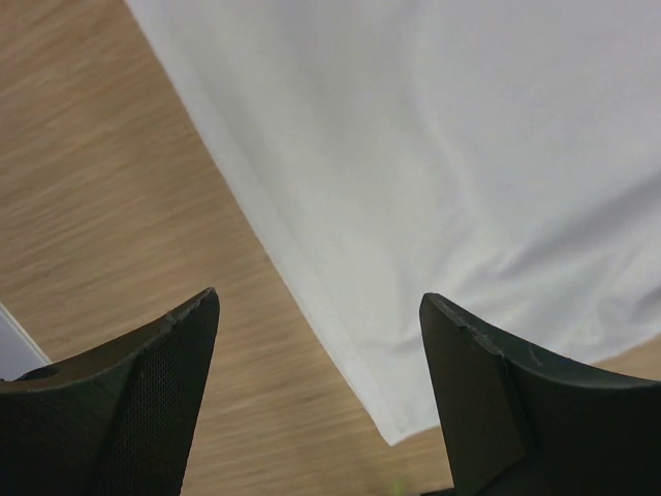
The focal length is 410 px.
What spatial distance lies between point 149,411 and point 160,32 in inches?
9.32

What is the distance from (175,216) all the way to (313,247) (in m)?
0.103

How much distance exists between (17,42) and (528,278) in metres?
0.374

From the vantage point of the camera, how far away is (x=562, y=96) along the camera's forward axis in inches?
9.46

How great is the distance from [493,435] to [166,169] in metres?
0.262

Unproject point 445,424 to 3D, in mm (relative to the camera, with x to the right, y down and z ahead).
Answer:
(34, 52, 120)

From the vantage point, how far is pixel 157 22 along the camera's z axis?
0.241 meters

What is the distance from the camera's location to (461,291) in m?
0.301

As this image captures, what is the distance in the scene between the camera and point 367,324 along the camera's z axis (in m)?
0.320

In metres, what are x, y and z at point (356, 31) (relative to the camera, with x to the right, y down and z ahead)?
(0.015, -0.128, 0.235)

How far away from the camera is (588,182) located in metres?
0.260

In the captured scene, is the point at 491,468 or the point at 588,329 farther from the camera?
the point at 588,329

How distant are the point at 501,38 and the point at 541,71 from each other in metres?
0.031

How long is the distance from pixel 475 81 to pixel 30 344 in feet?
1.369

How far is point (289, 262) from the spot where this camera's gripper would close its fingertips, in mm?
156

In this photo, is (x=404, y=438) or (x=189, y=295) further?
(x=404, y=438)

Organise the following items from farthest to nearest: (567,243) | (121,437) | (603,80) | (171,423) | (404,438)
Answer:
(404,438)
(567,243)
(603,80)
(171,423)
(121,437)

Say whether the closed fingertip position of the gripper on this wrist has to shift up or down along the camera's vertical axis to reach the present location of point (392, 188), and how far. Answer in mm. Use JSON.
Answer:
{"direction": "up", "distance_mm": 60}

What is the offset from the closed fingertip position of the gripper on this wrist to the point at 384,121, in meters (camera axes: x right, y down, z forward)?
(0.037, -0.099, 0.106)

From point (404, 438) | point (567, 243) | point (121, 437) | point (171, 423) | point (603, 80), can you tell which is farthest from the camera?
point (404, 438)

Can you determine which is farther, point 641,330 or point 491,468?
point 641,330

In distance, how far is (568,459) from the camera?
6.4 centimetres

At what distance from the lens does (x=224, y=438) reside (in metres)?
0.388

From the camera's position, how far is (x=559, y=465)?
2.62 inches

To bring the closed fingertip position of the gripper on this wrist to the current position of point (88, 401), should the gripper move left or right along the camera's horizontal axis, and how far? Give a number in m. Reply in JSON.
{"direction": "left", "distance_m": 0.037}

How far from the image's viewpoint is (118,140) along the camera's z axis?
274 mm

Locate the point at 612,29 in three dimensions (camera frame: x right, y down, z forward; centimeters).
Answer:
(15.7, -12.3, 22.4)
